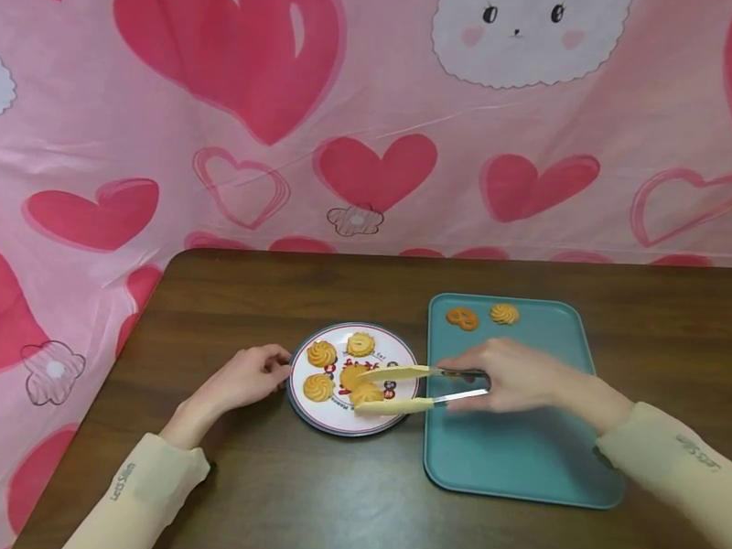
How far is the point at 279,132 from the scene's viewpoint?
52.3 cm

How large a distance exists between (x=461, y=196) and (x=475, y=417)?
1.080ft

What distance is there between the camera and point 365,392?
0.529m

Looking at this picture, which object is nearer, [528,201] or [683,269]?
[528,201]

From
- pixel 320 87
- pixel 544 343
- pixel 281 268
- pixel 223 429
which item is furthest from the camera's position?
pixel 281 268

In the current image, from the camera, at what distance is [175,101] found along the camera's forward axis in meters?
0.485

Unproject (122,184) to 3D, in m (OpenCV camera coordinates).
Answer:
(-0.311, -0.128, 0.534)

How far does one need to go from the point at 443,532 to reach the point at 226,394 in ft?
0.948

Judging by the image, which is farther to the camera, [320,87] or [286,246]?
[286,246]

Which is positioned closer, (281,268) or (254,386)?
(254,386)

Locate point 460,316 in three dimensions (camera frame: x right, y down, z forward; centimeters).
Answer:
(14.1, 7.0, 64.0)

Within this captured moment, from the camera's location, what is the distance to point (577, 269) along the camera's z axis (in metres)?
0.739

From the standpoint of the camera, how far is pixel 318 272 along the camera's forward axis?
729mm

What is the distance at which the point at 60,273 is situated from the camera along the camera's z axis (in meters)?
0.530

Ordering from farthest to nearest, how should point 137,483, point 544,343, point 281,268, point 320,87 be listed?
point 281,268 > point 544,343 > point 320,87 > point 137,483

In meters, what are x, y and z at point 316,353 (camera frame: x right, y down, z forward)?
(-0.069, 0.123, 0.591)

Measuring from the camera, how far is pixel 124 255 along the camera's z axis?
2.056 ft

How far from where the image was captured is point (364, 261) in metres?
0.762

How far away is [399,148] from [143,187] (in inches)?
13.49

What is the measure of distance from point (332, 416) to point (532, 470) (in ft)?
0.796

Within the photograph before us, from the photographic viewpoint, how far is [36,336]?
469 millimetres

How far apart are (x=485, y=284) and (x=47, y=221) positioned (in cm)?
62.8

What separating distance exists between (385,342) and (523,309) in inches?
8.67
